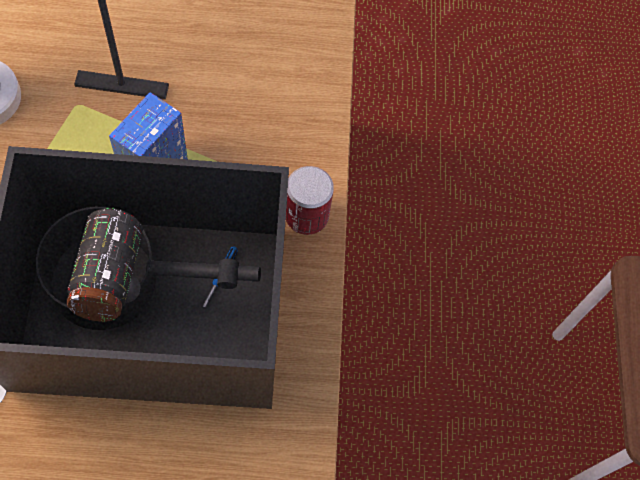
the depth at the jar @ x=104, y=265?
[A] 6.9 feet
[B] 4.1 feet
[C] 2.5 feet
B
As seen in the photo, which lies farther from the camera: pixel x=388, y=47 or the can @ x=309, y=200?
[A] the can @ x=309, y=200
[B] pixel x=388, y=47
B
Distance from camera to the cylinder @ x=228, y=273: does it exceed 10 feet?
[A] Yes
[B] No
B
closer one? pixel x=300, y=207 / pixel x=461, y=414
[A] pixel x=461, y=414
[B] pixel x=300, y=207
B
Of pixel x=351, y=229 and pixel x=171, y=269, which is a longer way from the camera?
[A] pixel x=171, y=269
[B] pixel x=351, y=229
B
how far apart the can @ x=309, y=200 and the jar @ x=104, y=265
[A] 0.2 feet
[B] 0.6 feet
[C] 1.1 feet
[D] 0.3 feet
C
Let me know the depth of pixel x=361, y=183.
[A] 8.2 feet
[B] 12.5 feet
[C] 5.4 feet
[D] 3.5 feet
A
